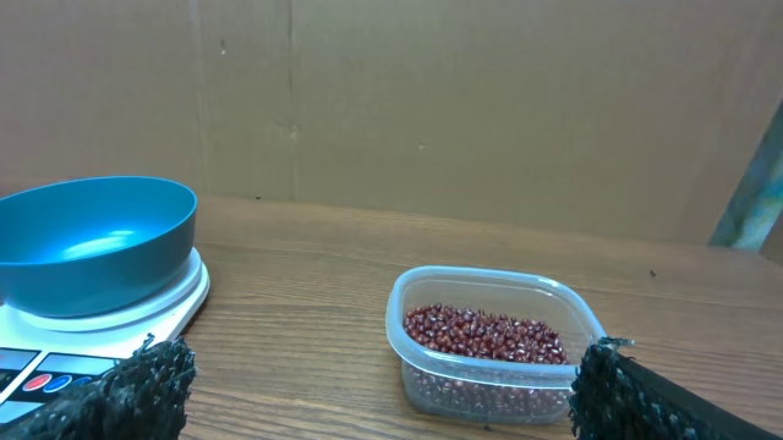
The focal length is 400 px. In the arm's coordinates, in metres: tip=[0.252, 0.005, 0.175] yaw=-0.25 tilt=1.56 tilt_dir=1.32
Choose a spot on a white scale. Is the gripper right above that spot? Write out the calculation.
White scale: pixel (107, 335)
Where the gripper would land: below the picture
Error right in the picture ≈ -0.211 m
Error up in the picture ≈ 0.169 m
Picture right, in the arm's axes = (cos(yaw), sin(yaw)) = (cos(-0.25), sin(-0.25)) = (0.969, -0.247)
Picture up, in the arm's axes = (-sin(yaw), cos(yaw)) = (0.247, 0.969)
Move = error right × picture right + error up × picture up = -0.211 × (0.969, -0.247) + 0.169 × (0.247, 0.969) = (-0.163, 0.216) m
Goal = tip + move = (0.252, 0.005) + (-0.163, 0.216) = (0.089, 0.221) m
Length of the move = √((-0.163)² + 0.216²) = 0.271 m
Lined up (within 0.02 m)? 0.271 ≥ 0.02, so no
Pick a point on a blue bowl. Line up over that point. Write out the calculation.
Blue bowl: pixel (96, 232)
Where the gripper would land: below the picture
Error right in the picture ≈ -0.287 m
Error up in the picture ≈ 0.278 m
Picture right, in the arm's axes = (cos(yaw), sin(yaw)) = (cos(-0.25), sin(-0.25)) = (0.969, -0.247)
Picture up, in the arm's axes = (-sin(yaw), cos(yaw)) = (0.247, 0.969)
Move = error right × picture right + error up × picture up = -0.287 × (0.969, -0.247) + 0.278 × (0.247, 0.969) = (-0.209, 0.340) m
Goal = tip + move = (0.252, 0.005) + (-0.209, 0.340) = (0.043, 0.345) m
Length of the move = √((-0.209)² + 0.340²) = 0.399 m
Lined up before the move (within 0.02 m)? 0.399 ≥ 0.02, so no
